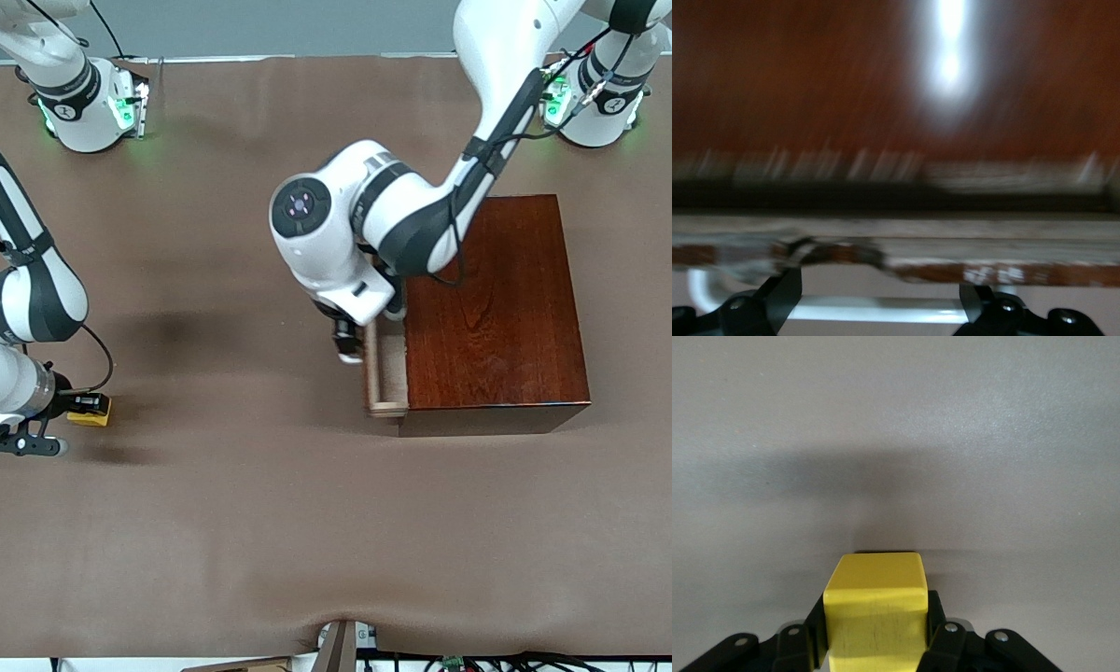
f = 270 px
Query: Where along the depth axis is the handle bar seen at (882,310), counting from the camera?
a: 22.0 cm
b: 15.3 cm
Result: b
